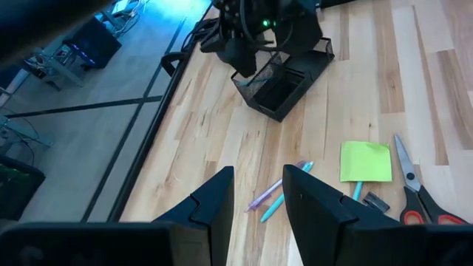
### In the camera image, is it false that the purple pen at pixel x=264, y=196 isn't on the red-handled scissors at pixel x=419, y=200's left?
yes

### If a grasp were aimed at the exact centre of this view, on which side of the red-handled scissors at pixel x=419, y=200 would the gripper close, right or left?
left

